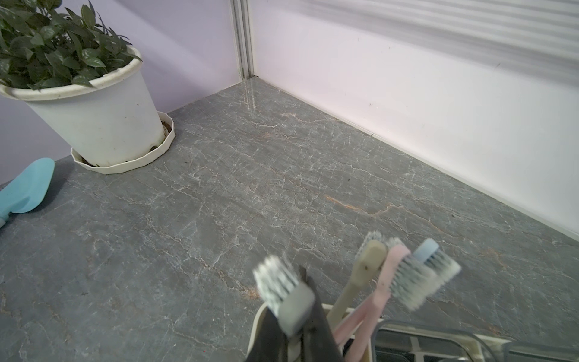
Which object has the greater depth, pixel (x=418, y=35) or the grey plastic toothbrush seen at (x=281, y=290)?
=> Pixel (x=418, y=35).
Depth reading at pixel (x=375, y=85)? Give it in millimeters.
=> 401 mm.
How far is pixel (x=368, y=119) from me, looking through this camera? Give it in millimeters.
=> 448 mm.
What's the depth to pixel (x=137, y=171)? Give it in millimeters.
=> 354 mm.
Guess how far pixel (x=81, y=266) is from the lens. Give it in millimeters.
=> 251 mm.
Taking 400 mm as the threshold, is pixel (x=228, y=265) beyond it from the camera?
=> No.
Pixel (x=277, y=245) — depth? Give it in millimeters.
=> 277 mm.
